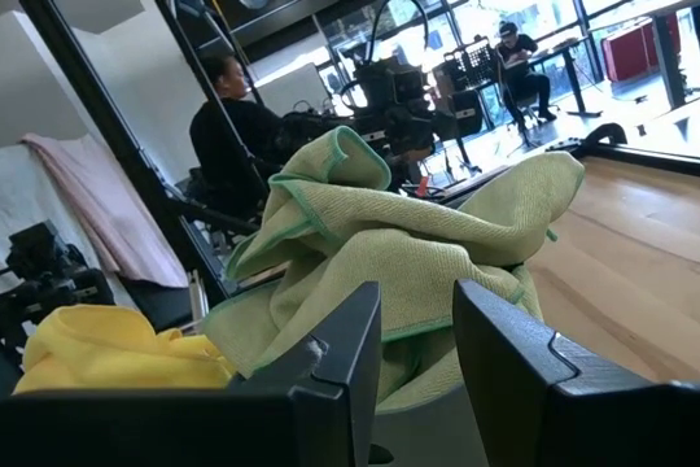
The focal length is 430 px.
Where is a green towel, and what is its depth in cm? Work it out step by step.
Pixel: (355, 234)
Opposite edges: (260, 229), (537, 297)
Apparent size = √((537 - 260)² + (297 - 229)²) = 285 px
Physical size ≈ 20.3 cm
Depth = focal length · physical size / apparent size = 430 · 20.3 / 285 = 30.6 cm
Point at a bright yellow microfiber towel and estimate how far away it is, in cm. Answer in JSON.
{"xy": [96, 348], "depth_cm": 31.0}
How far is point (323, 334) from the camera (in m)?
0.073
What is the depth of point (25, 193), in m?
3.247
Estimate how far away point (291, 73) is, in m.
4.169
